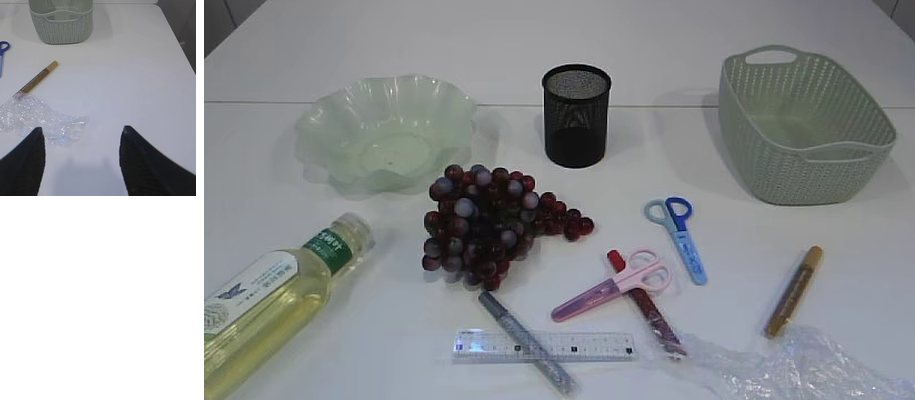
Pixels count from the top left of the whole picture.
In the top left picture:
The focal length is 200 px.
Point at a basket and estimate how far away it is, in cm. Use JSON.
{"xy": [61, 21], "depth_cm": 45.8}
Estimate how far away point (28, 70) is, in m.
0.465
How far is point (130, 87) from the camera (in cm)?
43.8
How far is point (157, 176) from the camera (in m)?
0.070
